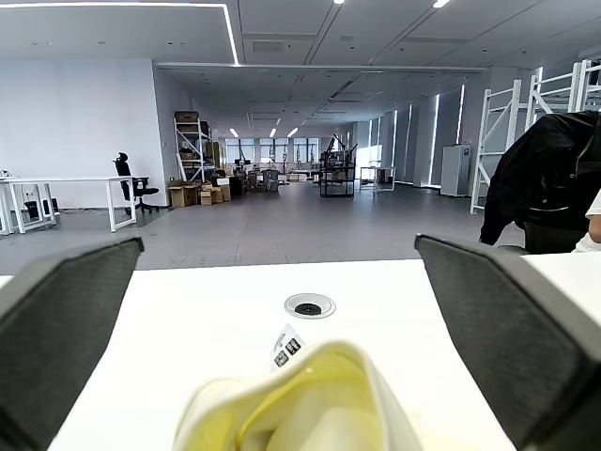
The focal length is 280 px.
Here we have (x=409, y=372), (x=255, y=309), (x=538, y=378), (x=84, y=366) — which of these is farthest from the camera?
(x=255, y=309)

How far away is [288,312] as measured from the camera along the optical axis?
1.179ft

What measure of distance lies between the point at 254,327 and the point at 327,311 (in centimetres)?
9.4

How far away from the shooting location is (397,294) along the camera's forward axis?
41.2 cm

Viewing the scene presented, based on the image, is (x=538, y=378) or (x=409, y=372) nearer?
(x=538, y=378)

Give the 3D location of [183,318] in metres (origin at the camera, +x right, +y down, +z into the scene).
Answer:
(-0.140, 0.096, 0.344)

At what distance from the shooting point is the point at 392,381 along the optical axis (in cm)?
23.3

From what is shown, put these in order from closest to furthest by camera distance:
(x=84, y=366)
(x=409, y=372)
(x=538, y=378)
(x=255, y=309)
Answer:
(x=538, y=378) → (x=84, y=366) → (x=409, y=372) → (x=255, y=309)

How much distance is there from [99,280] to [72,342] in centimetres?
1.6

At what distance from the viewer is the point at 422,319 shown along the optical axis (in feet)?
1.117

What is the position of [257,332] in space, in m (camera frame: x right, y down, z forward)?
(-0.046, 0.103, 0.314)

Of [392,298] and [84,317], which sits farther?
[392,298]

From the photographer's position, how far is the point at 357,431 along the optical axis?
0.607 ft

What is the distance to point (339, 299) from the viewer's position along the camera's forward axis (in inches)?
15.69

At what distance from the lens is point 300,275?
48.6 centimetres

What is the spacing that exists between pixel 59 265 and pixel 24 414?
0.030 meters

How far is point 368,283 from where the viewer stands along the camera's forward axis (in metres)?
0.457

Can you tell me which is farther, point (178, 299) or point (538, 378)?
point (178, 299)

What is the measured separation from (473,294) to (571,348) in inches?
0.87

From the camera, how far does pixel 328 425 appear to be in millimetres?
189

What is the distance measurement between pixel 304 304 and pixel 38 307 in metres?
0.338

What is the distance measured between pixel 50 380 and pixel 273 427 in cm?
16.4

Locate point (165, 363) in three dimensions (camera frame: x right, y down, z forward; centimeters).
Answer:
(-12.3, 11.5, 26.4)
